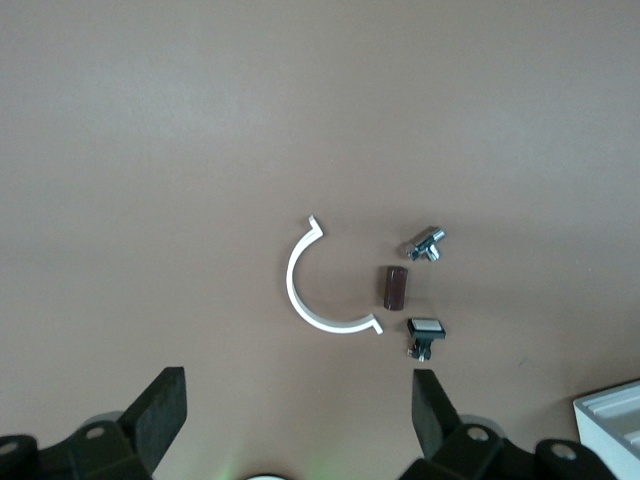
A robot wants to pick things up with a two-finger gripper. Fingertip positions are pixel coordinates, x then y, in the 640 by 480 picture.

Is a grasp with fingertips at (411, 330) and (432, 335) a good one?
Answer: No

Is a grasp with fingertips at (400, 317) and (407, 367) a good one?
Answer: No

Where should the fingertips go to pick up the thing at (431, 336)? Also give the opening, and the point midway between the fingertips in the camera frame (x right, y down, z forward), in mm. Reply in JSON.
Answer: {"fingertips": [[400, 331], [436, 343]], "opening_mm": 60, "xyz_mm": [146, 142, 593]}

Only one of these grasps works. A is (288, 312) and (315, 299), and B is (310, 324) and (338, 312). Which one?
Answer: A

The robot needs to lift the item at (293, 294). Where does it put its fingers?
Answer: [[289, 307], [307, 296]]

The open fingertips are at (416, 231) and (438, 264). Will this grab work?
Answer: Yes

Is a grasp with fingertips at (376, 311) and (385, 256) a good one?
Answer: No

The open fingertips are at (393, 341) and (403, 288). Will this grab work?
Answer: No

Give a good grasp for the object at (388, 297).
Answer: [[377, 285], [409, 287]]

